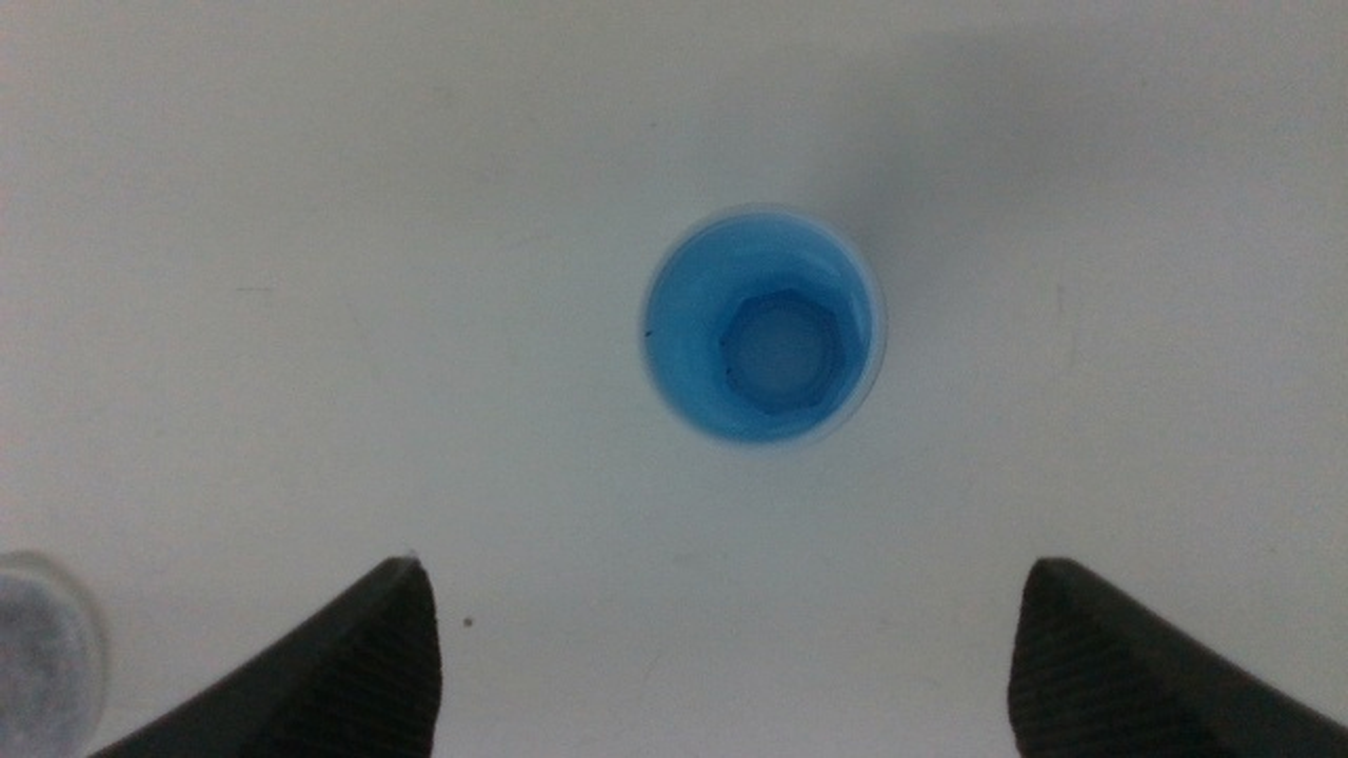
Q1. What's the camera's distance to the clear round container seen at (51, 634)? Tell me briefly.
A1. The range from the camera to the clear round container seen at (51, 634) is 0.383 meters.

